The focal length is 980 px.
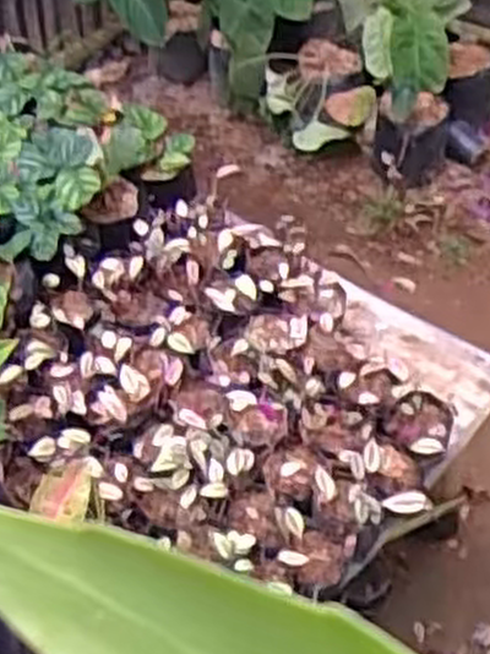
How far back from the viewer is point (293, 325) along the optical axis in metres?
1.850

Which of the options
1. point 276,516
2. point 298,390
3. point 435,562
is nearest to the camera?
point 276,516

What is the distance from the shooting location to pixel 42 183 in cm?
200.0

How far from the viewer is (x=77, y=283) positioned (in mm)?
1895

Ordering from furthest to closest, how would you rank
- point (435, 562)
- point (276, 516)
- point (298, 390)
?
point (435, 562) → point (298, 390) → point (276, 516)

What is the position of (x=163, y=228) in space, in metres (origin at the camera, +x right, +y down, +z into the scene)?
(-0.168, -0.201, 2.008)

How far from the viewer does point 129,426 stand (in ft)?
5.513

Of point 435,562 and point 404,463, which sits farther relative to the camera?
point 435,562

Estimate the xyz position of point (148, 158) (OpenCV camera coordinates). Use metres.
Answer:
(-0.205, -0.356, 2.077)

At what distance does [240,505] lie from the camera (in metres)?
1.580

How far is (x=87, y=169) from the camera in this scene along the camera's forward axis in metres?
2.013

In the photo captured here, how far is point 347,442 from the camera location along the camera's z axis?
169.0 centimetres

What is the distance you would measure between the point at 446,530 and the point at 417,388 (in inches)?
26.32

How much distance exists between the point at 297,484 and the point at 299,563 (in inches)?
6.10

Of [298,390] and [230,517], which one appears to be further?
[298,390]

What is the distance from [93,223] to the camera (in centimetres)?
197.1

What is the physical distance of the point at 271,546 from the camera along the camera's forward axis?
4.952ft

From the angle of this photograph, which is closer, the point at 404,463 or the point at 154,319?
the point at 404,463

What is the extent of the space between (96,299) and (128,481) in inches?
17.31

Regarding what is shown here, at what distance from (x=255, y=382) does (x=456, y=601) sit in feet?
2.648

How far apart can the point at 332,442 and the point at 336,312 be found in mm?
299

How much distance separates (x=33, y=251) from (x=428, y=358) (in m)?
0.795

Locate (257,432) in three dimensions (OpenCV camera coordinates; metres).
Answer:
(0.021, 0.182, 1.682)
